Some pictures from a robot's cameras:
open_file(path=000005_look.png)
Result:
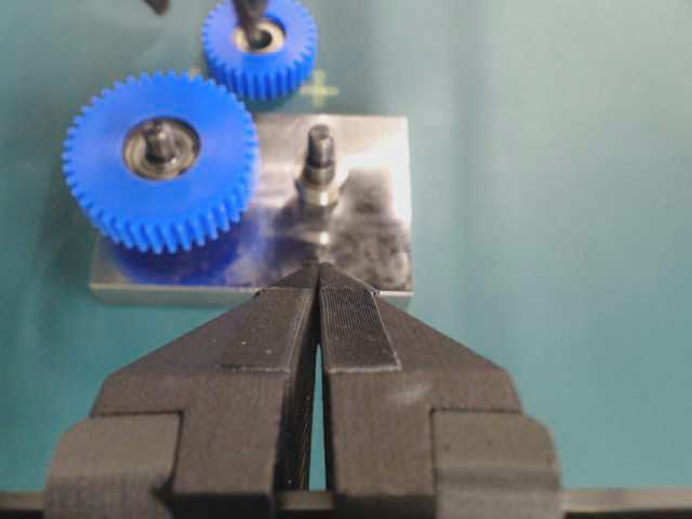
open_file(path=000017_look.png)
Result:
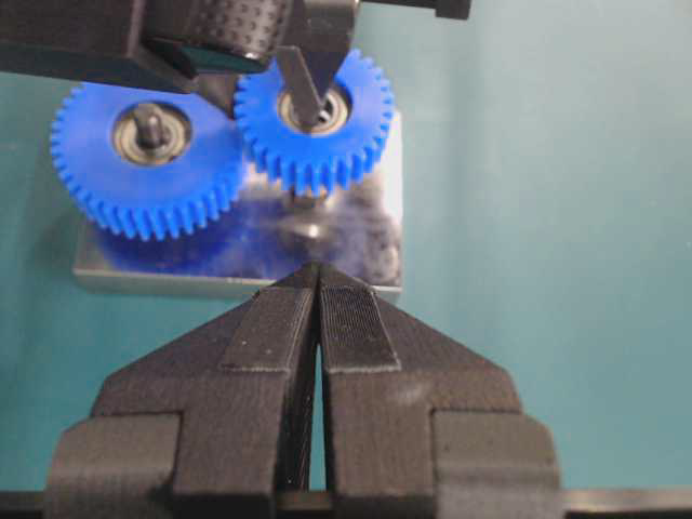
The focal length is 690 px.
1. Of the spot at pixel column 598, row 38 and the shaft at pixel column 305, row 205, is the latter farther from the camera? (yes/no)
no
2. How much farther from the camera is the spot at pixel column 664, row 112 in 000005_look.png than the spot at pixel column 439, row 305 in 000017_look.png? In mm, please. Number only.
59
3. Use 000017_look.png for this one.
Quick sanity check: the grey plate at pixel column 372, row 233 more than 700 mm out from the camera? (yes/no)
no
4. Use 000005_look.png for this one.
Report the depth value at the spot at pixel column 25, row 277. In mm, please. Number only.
333
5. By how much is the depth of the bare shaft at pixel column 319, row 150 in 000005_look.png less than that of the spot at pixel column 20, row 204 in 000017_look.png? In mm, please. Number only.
71
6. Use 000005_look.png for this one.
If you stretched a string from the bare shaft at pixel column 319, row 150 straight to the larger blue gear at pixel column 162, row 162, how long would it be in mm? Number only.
65
